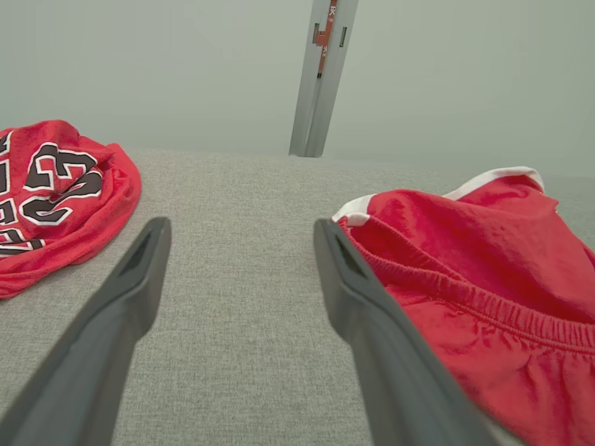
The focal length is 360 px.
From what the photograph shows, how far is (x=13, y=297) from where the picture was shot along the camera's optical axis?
0.204 m

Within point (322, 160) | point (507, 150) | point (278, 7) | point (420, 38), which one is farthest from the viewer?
point (507, 150)

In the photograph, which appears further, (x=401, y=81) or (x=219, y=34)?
(x=401, y=81)

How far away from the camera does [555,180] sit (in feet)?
1.765

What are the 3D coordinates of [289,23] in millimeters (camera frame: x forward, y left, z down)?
(639, 15, -359)

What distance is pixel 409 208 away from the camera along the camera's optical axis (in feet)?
0.956

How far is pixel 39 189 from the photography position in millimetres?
233

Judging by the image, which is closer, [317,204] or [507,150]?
[317,204]

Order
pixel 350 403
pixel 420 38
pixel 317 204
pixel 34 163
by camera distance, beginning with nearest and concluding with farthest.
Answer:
1. pixel 350 403
2. pixel 34 163
3. pixel 317 204
4. pixel 420 38

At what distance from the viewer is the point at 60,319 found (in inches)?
7.86

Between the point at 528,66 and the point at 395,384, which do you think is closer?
the point at 395,384

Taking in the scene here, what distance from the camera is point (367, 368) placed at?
0.249 ft

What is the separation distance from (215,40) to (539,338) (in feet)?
2.065

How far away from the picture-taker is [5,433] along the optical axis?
1.81 inches

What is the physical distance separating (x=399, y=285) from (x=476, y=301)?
4.4 cm

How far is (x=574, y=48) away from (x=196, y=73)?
2.442 ft

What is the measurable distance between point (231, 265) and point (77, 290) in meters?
0.108

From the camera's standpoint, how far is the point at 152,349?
19.9 centimetres

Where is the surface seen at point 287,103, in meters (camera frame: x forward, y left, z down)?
(0.719, 0.021, -0.240)

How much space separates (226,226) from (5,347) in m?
0.178

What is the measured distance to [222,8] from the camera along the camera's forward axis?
600mm

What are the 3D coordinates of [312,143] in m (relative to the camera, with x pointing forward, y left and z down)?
(0.781, -0.030, -0.170)

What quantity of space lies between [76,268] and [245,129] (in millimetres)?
549
